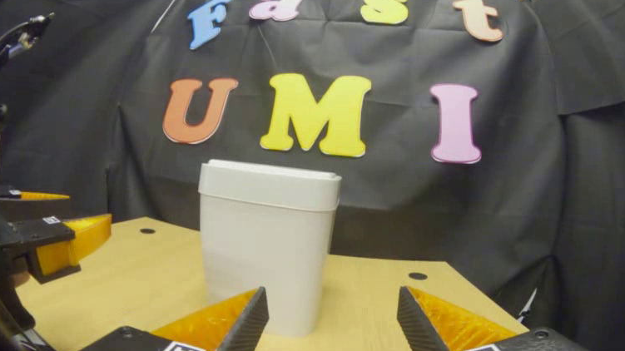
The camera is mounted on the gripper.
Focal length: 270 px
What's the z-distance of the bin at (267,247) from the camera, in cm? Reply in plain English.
Seen from the camera, the bin at (267,247) lies at a depth of 34 cm.
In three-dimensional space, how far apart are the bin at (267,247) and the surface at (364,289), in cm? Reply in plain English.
The actual distance between the bin at (267,247) and the surface at (364,289) is close to 36 cm.
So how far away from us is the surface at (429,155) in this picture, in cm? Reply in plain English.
The distance between the lens and the surface at (429,155) is 78 cm.
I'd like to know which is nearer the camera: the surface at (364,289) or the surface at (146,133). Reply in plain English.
Comparing the surface at (364,289) and the surface at (146,133), the smaller distance from the camera belongs to the surface at (364,289).
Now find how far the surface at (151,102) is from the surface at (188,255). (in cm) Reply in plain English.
A straight line from the surface at (188,255) to the surface at (151,102) would be 77 cm long.
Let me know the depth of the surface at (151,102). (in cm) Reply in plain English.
In this image, the depth of the surface at (151,102) is roughly 97 cm.
